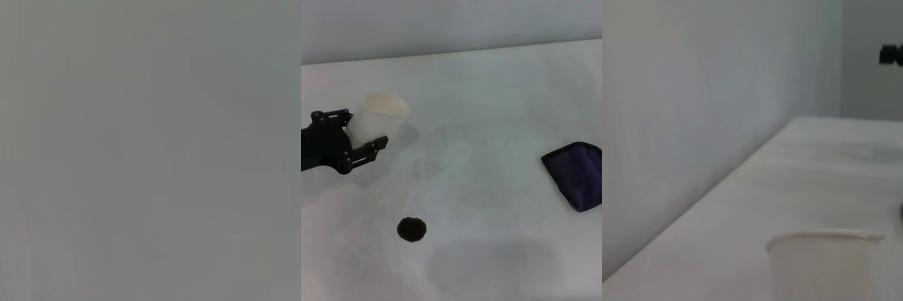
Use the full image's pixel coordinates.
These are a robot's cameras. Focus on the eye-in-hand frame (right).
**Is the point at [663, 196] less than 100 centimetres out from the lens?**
yes

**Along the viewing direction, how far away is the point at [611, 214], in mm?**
Looks like 389 millimetres.

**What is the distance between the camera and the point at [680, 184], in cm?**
Roughly 48.9 centimetres.

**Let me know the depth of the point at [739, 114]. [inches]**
About 23.7 inches.

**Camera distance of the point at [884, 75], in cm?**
It's about 102.1 centimetres away.

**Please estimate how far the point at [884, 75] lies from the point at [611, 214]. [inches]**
Around 32.8 inches.

